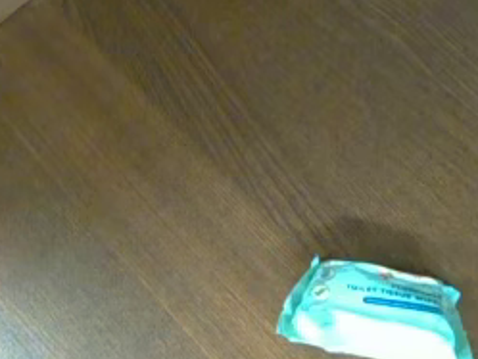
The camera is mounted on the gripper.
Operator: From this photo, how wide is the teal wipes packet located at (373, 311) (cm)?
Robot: Roughly 5.9 centimeters.
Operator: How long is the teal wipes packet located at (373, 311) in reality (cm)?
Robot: Around 11.2 centimeters long.
